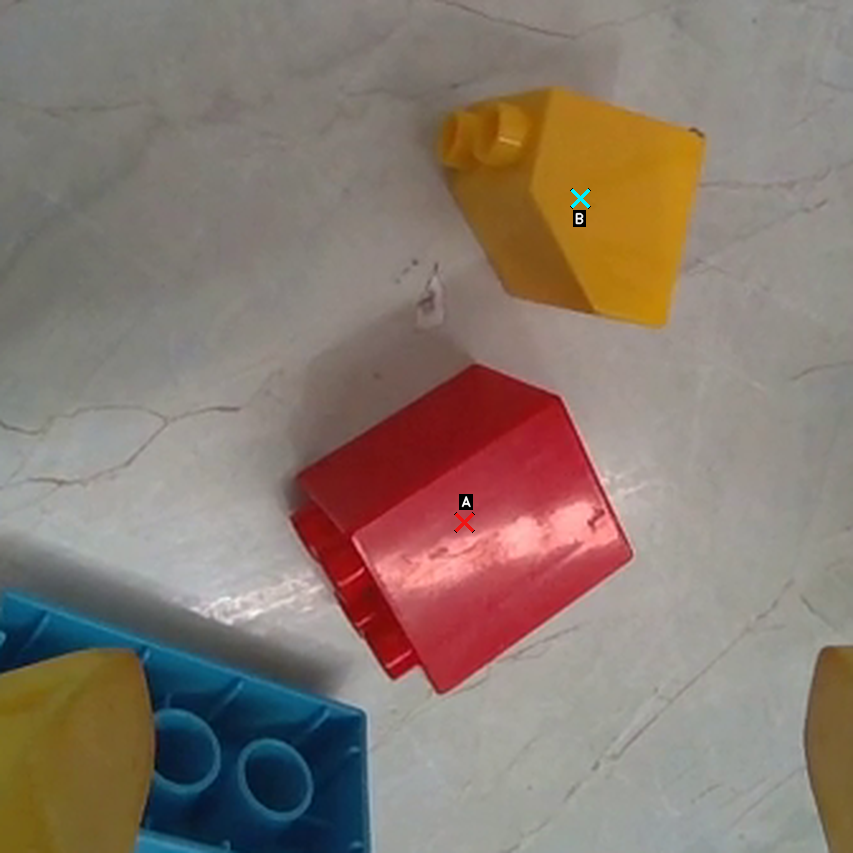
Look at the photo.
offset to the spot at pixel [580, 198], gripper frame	0.6 inches to the right; 1.0 inches up; 2.9 inches forward
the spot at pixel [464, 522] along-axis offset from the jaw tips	2.0 inches
